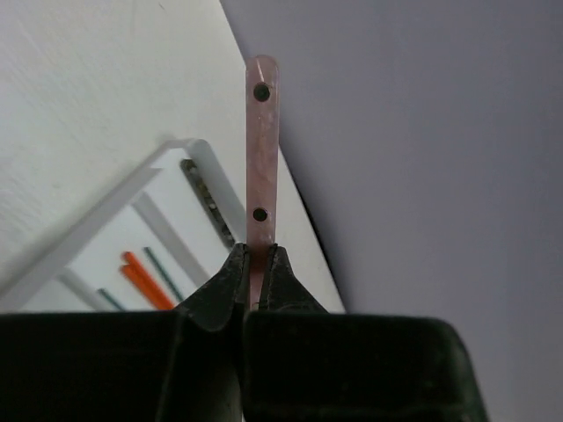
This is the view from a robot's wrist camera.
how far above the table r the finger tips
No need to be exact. around 185 millimeters
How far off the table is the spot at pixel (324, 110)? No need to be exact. around 76 millimeters
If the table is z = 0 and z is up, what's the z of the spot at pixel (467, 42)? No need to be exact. around 234 millimeters
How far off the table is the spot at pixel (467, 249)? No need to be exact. around 228 millimeters
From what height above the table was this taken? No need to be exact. around 272 millimeters
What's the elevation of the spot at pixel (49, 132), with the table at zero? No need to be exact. around 0 millimeters
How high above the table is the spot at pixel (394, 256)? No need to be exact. around 124 millimeters
